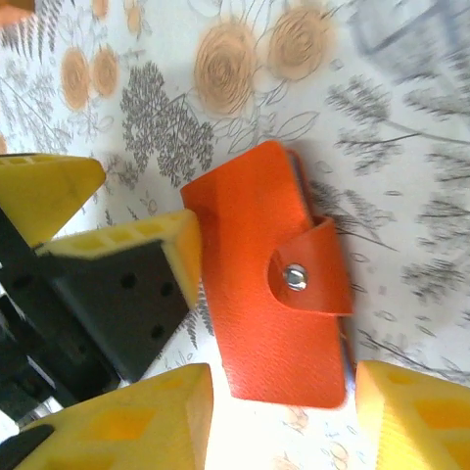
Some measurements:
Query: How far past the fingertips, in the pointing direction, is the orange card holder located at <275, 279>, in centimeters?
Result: The approach depth from the fingertips to the orange card holder is about 4.9 centimetres.
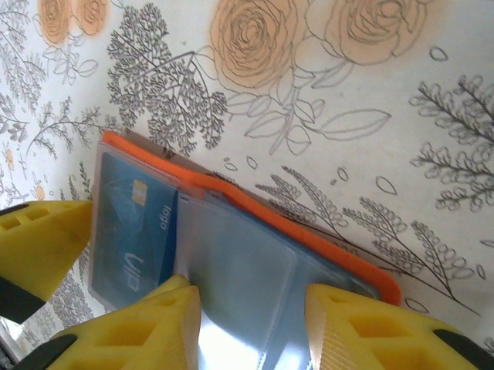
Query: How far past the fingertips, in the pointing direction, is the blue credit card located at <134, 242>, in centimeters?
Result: The approach depth from the fingertips to the blue credit card located at <134, 242> is about 5.1 centimetres.
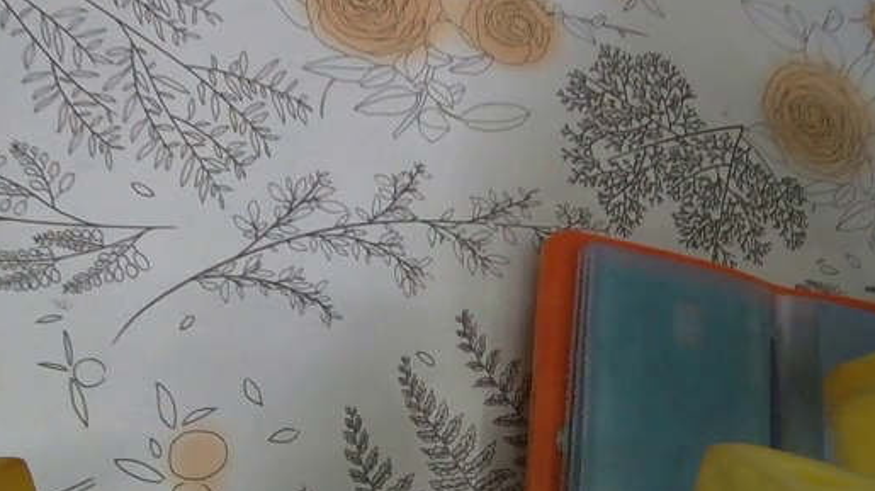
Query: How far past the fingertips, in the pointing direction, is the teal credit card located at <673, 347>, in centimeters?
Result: The approach depth from the fingertips to the teal credit card located at <673, 347> is about 6.5 centimetres.
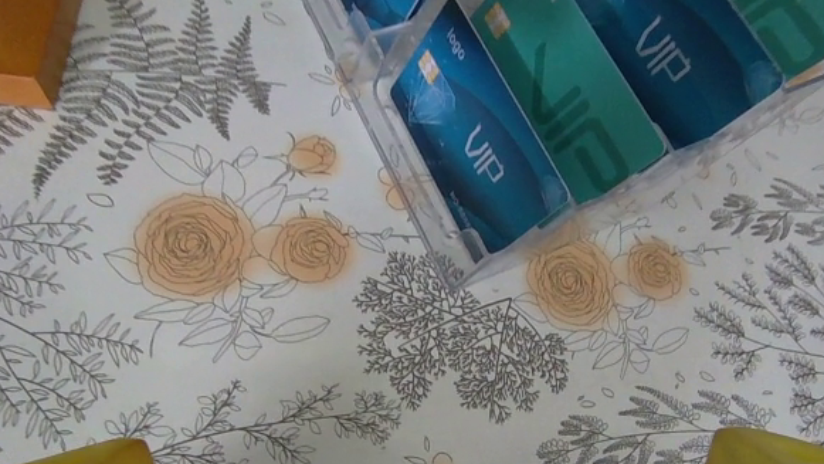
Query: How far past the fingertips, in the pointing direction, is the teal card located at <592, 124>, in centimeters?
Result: The approach depth from the fingertips to the teal card located at <592, 124> is about 11.3 centimetres.
